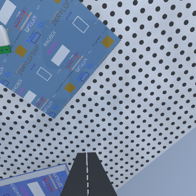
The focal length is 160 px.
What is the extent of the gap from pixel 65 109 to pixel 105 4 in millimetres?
157

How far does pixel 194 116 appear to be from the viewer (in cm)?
27.9

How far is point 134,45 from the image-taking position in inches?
8.89

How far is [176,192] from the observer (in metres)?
0.449

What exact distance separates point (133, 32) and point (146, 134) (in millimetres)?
169

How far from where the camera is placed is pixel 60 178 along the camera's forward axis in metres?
0.282

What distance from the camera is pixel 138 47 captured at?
0.227 m

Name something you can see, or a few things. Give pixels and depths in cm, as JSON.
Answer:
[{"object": "book", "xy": [36, 39], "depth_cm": 19.8}, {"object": "plug", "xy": [1, 39], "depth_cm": 18.5}]

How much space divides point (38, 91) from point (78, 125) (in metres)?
0.086

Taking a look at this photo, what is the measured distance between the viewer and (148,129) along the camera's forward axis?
0.281 meters

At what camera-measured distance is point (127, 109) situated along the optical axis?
262 mm

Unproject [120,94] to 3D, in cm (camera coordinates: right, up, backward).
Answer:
(3.4, 0.5, -25.1)

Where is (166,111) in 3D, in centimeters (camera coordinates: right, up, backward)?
(11.0, -2.2, -27.0)

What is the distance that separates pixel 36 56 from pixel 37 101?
0.067m

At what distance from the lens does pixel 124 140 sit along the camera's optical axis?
28.5 cm
